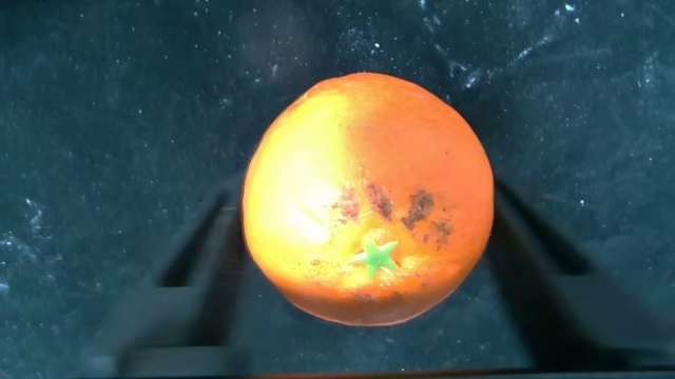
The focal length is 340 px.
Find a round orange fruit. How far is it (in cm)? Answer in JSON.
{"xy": [369, 204], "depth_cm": 6.8}
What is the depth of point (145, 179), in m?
0.135
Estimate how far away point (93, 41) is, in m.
0.118
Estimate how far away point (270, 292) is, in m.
0.156
